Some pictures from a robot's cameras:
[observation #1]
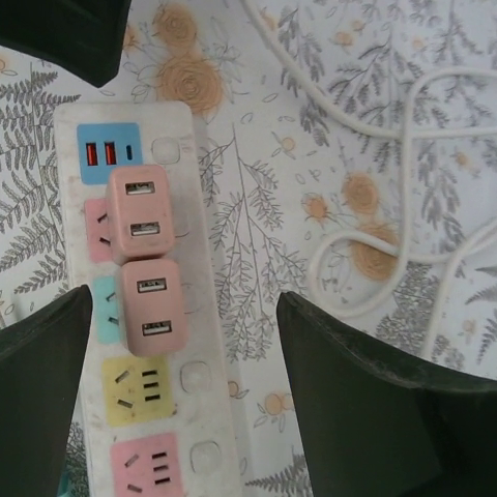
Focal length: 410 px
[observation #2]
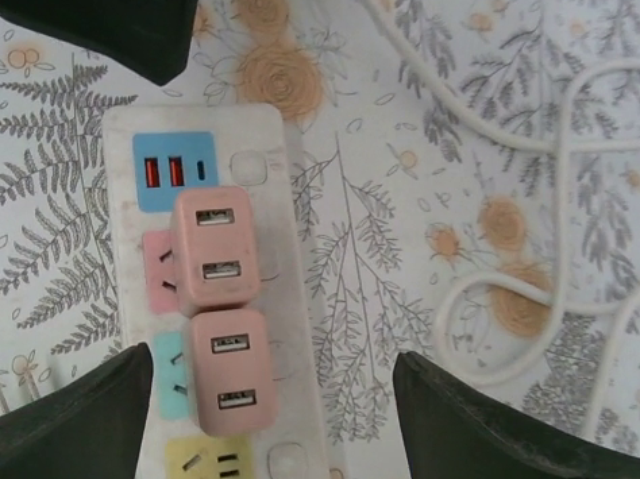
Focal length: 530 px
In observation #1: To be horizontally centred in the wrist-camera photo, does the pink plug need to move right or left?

Right

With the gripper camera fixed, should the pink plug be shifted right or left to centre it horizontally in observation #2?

Right

